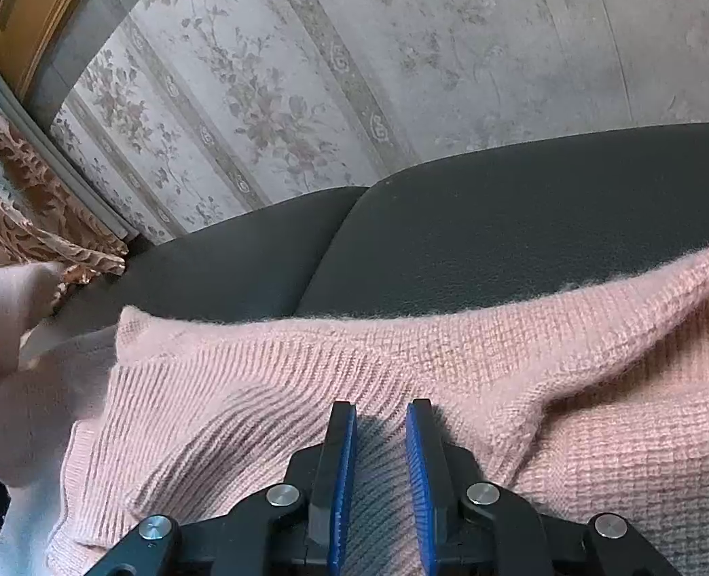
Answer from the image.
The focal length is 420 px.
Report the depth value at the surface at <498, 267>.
17.9cm
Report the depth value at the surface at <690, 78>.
17.4cm
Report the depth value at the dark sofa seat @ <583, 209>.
17.9cm
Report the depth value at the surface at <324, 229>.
28.4cm
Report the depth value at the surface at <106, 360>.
25.2cm
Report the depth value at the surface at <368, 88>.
28.8cm
